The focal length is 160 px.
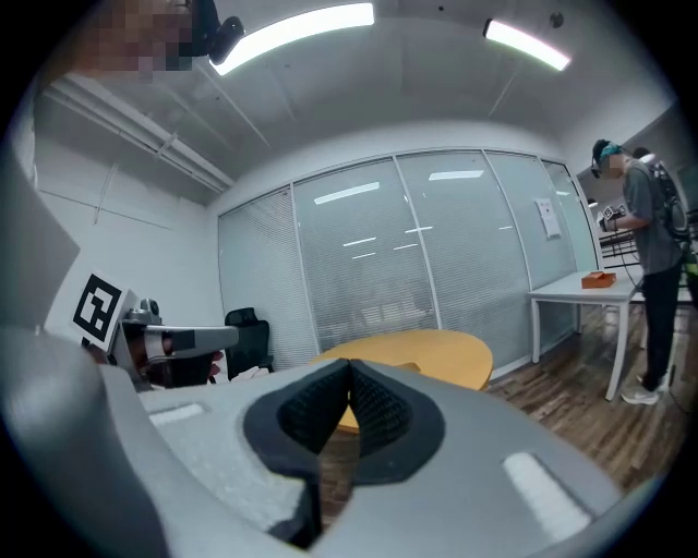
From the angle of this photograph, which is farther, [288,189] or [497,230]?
[288,189]

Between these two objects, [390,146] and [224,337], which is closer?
[224,337]

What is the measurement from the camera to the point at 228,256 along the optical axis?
1.65 metres

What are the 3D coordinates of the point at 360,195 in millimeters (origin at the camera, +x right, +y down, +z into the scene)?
(98, -782, 1491)

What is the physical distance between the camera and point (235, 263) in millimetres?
1627

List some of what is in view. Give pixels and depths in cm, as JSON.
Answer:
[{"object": "table", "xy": [426, 354], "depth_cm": 74.6}]

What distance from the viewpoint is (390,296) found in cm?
138.3

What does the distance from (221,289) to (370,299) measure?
1686 millimetres

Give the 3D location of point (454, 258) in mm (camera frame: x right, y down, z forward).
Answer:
(922, -158, 1316)

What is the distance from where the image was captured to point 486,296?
1.24 m

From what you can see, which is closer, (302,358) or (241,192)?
(302,358)

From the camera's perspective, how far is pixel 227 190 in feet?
5.69

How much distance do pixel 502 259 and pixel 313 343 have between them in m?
1.97

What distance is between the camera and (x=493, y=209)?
4.205ft

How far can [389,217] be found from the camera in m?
1.43

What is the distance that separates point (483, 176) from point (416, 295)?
152.4cm

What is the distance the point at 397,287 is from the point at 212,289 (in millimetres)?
2050

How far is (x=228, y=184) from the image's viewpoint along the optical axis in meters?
1.71
